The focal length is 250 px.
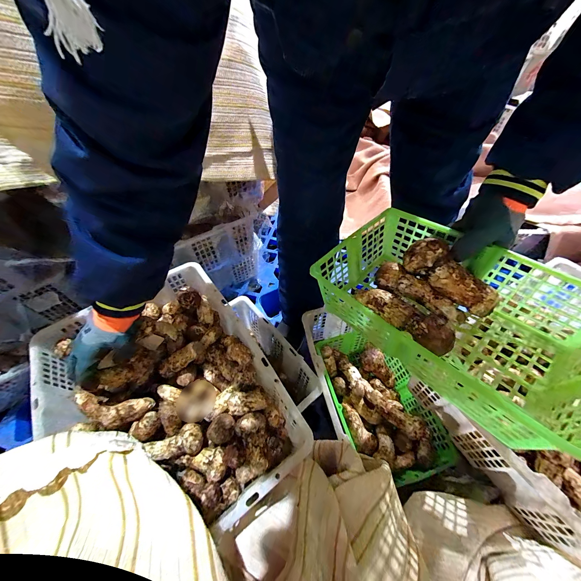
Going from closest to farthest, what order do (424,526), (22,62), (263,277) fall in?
(22,62), (424,526), (263,277)

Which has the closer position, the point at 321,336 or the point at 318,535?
the point at 318,535

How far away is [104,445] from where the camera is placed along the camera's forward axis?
29.4 centimetres

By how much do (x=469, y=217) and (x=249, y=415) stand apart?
476 millimetres

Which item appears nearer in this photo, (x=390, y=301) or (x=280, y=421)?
(x=390, y=301)

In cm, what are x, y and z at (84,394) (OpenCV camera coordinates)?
(-38.2, 19.3, 46.3)

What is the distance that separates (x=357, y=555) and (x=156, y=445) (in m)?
0.338

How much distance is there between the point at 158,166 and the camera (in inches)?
9.98

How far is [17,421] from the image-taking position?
0.660 metres

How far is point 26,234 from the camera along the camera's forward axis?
581 millimetres

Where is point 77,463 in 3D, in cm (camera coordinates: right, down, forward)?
(-23.5, 19.1, 27.6)

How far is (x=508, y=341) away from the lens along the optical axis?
373 mm

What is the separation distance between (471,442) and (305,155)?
578mm

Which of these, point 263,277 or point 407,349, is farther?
point 263,277

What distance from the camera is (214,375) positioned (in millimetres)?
510

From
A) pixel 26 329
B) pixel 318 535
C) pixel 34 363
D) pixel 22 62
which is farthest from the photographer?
pixel 26 329

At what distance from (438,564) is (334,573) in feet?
0.764

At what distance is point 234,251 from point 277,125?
40.0 centimetres

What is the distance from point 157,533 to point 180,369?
0.281 m

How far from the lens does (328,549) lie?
0.914 feet

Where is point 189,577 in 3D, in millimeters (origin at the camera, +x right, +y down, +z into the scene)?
(-85, 243, 211)

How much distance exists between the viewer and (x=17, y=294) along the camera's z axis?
1.811 ft

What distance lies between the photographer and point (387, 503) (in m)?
0.337
